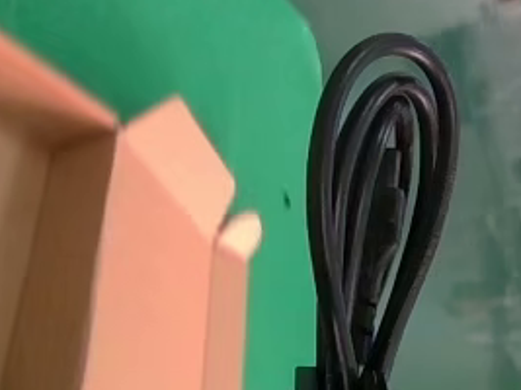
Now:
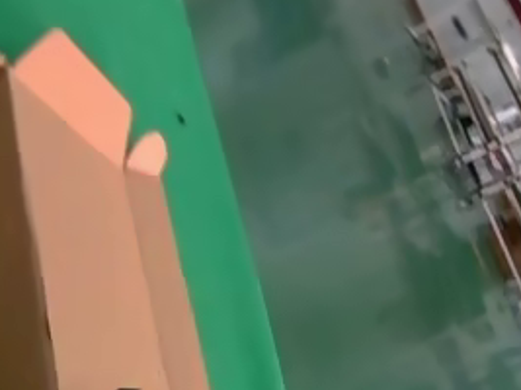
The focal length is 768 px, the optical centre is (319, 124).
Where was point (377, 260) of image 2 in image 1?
[468, 367]
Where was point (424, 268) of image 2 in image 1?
[516, 388]
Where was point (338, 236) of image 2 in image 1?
[434, 332]
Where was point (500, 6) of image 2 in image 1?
out of view
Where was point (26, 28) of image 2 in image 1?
[155, 87]
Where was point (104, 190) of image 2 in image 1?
[186, 264]
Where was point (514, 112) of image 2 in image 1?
out of view
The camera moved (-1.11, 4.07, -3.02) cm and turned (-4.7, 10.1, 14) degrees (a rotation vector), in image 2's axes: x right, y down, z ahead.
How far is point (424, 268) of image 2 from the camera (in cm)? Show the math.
Match in image 1: (516, 388)
Lens distortion: small
Corrected for the turn = (516, 388) rotated by (4.7, -10.1, -14) degrees = (422, 276)
Disparity in y = 276 - 268 = 8 px, too small to triangulate
Depth ≈ 386.8 cm
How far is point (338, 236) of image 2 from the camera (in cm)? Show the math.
Match in image 1: (434, 332)
Lens distortion: small
Corrected for the turn = (434, 332) rotated by (4.7, -10.1, -14) degrees = (336, 247)
Disparity in y = 247 - 236 = 11 px
Pixels from centre = 247 - 124 = 123 px
Depth = (focal length * move down - pixels from centre * move ahead) / disparity = (768 * 4.07 - 123 * (-3.02)) / 11 = (3125.76 - (-371.46)) / 11 = 3497.22 / 11 = 317.9 cm
